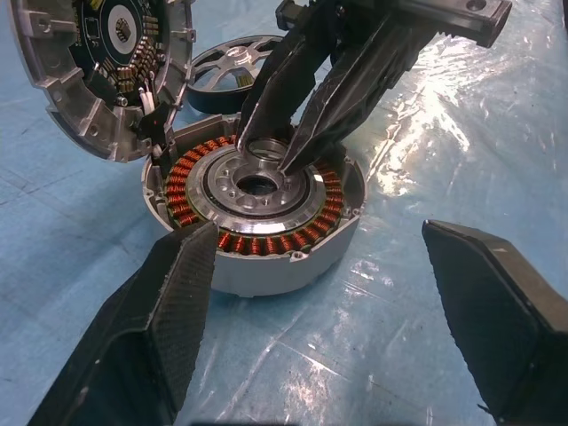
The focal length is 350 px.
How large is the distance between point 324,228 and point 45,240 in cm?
12.3

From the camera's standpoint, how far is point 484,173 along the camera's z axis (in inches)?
8.54

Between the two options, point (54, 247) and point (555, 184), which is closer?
point (54, 247)

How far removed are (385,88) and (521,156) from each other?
15.6cm

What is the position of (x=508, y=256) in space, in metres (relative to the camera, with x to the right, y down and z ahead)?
(0.046, 0.009, 0.070)

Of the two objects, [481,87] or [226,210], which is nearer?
[226,210]

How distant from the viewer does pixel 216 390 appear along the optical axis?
0.120m

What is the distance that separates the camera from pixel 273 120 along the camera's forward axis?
0.494ft

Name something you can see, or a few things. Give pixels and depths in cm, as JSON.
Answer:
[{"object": "rotor", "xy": [232, 68], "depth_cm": 23.2}, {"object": "housing", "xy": [256, 272], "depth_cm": 11.9}, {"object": "lid", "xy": [98, 80], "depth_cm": 10.9}]

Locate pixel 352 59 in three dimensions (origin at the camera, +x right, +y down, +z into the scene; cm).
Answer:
(2.6, -5.7, 13.0)

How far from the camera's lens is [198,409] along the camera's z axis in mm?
116

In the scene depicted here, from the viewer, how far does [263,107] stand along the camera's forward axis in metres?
0.142

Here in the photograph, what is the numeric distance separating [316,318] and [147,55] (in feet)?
0.399

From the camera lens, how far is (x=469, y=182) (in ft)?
0.687

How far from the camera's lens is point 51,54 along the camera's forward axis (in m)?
0.089

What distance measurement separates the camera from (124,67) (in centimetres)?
12.1

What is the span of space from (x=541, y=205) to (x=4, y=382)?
266 mm
